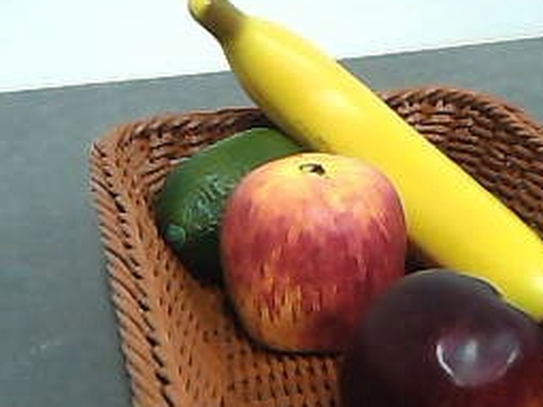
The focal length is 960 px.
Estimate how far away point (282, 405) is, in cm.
34.5
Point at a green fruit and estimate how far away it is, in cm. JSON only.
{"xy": [188, 207], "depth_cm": 39.4}
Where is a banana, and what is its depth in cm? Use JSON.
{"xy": [463, 229], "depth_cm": 37.4}
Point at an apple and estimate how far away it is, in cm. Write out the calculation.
Location: (311, 226)
Opposite edges: (314, 154), (314, 352)
Size in pixels = 352 - 154 = 198 px
Actual size ~ 7.3 cm
Distance from the camera = focal length * actual size / size in pixels = 960 * 7.3 / 198 = 35.4 cm
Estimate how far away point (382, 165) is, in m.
0.40
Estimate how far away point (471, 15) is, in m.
0.75
